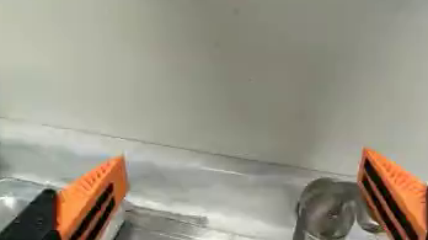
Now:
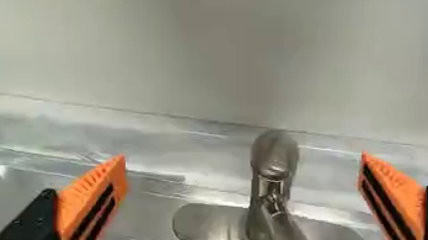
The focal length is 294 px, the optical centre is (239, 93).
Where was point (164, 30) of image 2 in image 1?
[198, 59]
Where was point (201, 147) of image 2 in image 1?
[228, 186]
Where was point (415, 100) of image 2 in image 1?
out of view
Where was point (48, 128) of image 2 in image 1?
[63, 159]
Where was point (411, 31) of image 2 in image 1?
out of view
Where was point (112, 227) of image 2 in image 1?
out of view
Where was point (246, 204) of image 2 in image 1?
out of view
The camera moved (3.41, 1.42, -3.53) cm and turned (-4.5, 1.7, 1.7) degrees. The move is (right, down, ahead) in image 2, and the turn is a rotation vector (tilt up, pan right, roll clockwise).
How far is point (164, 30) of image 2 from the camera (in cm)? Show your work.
Match in image 1: (198, 59)
Lens distortion: small
With the camera's turn undone = (198, 59) rotated by (4.5, -1.7, -1.7) degrees = (187, 37)
Parallax in x = 187 − 164 = 23 px
Pixels from centre = 187 − 239 = -52 px
Depth = (focal length × move right − pixels from centre × move ahead) / parallax = (294 × 3.41 − (-52) × (-3.53)) / 23 = (1002.54 − 183.56) / 23 = 818.98 / 23 = 35.6 cm
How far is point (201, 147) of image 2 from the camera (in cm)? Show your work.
Match in image 1: (228, 186)
Lens distortion: small
With the camera's turn undone = (228, 186) rotated by (4.5, -1.7, -1.7) degrees = (222, 162)
Parallax in x = 222 − 201 = 21 px
Pixels from centre = 222 − 239 = -17 px
Depth = (focal length × move right − pixels from centre × move ahead) / parallax = (294 × 3.41 − (-17) × (-3.53)) / 21 = (1002.54 − 60.01) / 21 = 942.53 / 21 = 44.9 cm
